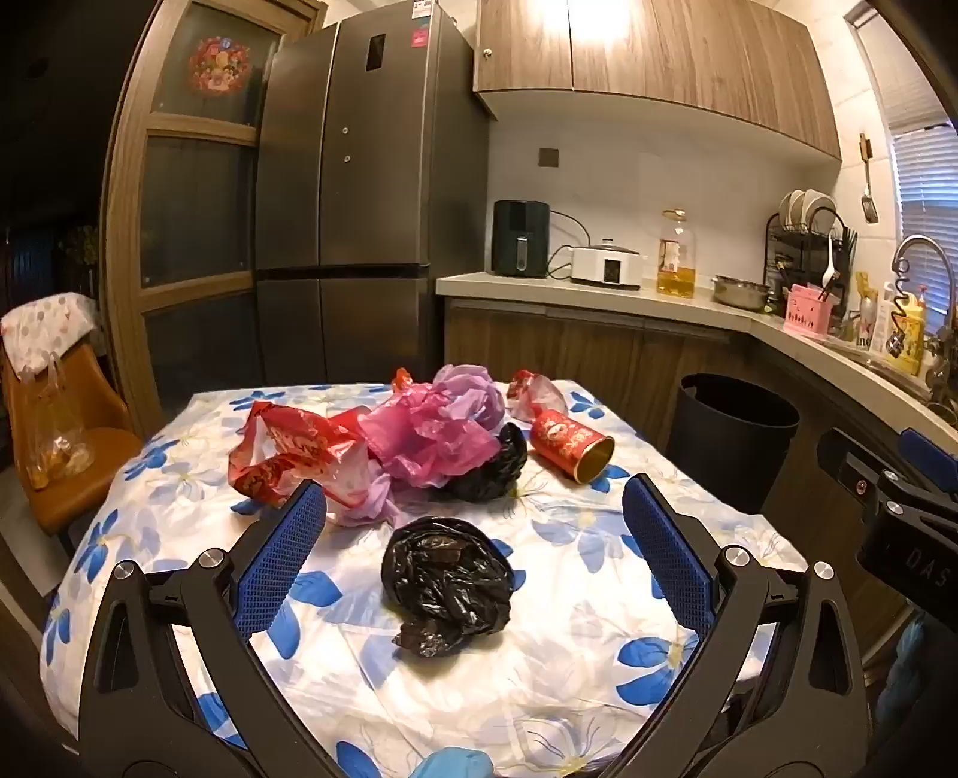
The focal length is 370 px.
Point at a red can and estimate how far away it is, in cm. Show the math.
Position in the image: (570, 444)
Opposite edges: (559, 467), (580, 423)
Size in the image = sqrt((580 - 559)**2 + (467 - 423)**2) = 49 px
True size ~ 5.2 cm
Depth = focal length * true size / size in the image = 370 * 5.2 / 49 = 39.3 cm
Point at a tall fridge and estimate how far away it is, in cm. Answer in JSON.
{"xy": [370, 174], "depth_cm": 90.8}
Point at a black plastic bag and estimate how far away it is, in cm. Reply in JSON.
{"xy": [443, 571], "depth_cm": 21.8}
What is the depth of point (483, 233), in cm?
148.6
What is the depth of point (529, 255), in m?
1.272
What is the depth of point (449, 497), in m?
0.352
